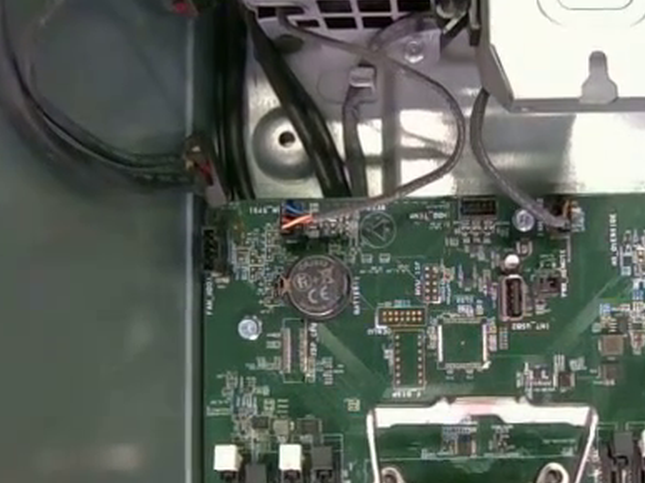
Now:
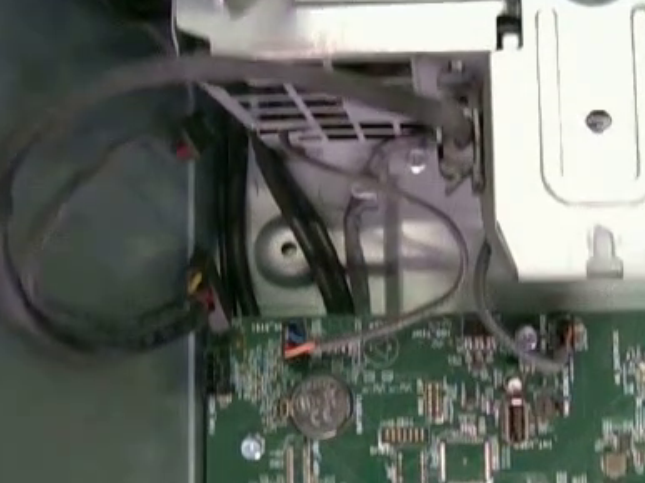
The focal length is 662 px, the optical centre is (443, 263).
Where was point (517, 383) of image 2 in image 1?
[514, 259]
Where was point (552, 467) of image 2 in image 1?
[549, 348]
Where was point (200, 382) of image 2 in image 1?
[198, 259]
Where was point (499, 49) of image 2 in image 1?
out of view
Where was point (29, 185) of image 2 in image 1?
out of view
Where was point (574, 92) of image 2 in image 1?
out of view
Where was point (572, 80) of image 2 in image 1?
out of view
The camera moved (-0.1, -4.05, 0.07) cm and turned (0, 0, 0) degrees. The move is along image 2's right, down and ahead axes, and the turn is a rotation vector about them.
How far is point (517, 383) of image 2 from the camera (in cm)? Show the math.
In image 1: (514, 259)
Lens distortion: small
Corrected for the turn = (514, 259) rotated by (0, 0, 0) degrees = (514, 259)
Shift in y = 259 - 383 = -124 px
Pixels from centre = 259 - 263 = -4 px
Depth = (focal length · move down - pixels from centre · move ahead) / shift = (662 · (-4.05) - (-4) · 0.07) / (-124) = (-2681.1 - (-0.28)) / (-124) = -2680.82 / (-124) = 21.6 cm
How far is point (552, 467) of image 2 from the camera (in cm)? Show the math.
In image 1: (549, 348)
Lens distortion: small
Corrected for the turn = (549, 348) rotated by (0, 0, 0) degrees = (549, 348)
Shift in y = 348 - 467 = -119 px
Pixels from centre = 348 - 263 = 85 px
Depth = (focal length · move down - pixels from centre · move ahead) / shift = (662 · (-4.05) - 85 · 0.07) / (-119) = (-2681.1 - 5.95) / (-119) = -2687.05 / (-119) = 22.6 cm
